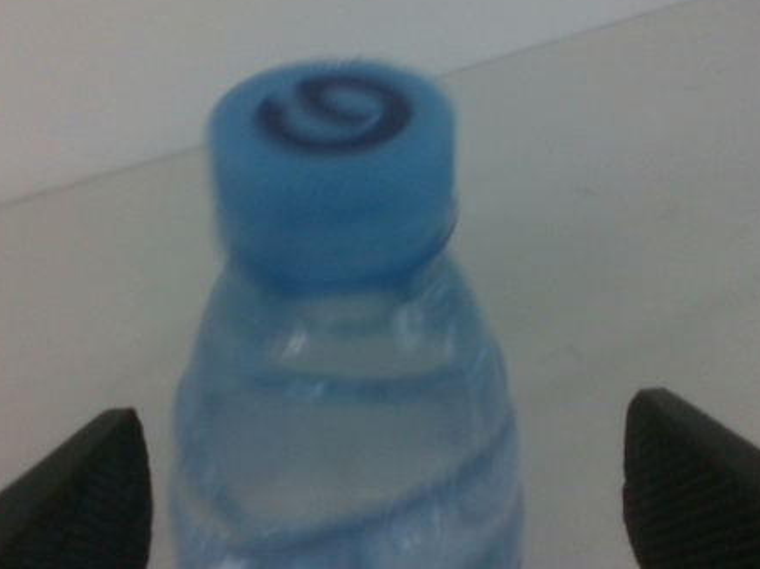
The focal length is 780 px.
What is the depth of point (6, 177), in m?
0.393
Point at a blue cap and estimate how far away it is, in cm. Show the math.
Pixel: (333, 130)
Edges: (215, 180), (452, 170)
Size in the image = √((452 - 215)² + (180 - 170)²) = 237 px
Actual size ≈ 12.1 cm
Depth = focal length · actual size / size in the image = 780 · 12.1 / 237 = 39.8 cm
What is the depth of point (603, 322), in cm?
30.7
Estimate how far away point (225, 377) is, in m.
0.292
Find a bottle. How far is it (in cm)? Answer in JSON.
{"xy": [348, 467], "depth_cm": 25.9}
